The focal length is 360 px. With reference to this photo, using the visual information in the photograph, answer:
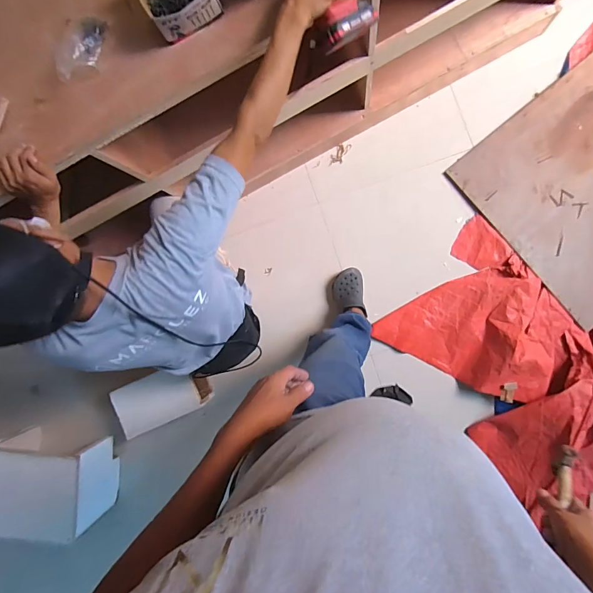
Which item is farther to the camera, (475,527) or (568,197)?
(568,197)

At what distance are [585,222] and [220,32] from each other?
4.107 feet

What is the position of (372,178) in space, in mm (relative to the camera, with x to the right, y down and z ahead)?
(289, -446, 1321)

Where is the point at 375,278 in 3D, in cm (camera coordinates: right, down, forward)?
(29.8, -7.3, 134.4)

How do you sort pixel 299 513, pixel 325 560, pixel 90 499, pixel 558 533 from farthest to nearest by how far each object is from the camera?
pixel 90 499 → pixel 558 533 → pixel 299 513 → pixel 325 560

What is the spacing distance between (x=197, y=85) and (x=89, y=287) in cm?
46.0

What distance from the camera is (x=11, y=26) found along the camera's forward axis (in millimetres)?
736

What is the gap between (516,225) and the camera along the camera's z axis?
1.21m

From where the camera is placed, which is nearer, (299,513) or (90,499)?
(299,513)

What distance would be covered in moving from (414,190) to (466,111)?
325 millimetres

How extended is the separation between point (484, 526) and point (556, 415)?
3.722ft

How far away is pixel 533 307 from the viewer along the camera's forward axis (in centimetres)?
118.4

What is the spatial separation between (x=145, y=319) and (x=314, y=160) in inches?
36.20

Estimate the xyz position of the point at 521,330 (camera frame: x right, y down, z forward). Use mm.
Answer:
(749, 106, 1180)

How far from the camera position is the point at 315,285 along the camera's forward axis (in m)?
1.38

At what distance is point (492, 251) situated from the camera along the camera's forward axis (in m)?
1.23

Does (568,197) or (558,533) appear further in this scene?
(568,197)

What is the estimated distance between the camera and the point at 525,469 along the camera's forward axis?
3.930 feet

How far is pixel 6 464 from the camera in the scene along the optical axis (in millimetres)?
1288

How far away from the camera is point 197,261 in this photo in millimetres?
674

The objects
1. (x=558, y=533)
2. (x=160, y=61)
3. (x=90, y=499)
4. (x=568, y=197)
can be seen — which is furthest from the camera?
(x=90, y=499)

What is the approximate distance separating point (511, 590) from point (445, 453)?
0.419 ft

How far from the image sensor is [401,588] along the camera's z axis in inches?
7.81
